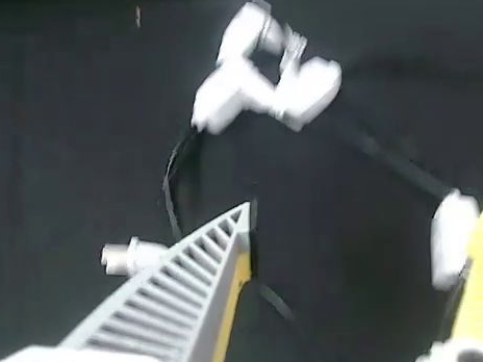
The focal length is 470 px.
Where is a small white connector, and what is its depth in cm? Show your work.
Pixel: (122, 260)
Edges: (102, 264), (167, 248)
Apparent size = sqrt((167 - 102)^2 + (264 - 248)^2) = 67 px
True size ≈ 3.8 cm
Depth = focal length * true size / apparent size = 470 * 3.8 / 67 = 26.7 cm
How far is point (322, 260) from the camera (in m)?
0.286
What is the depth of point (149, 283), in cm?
9.3
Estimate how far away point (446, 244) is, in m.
0.280
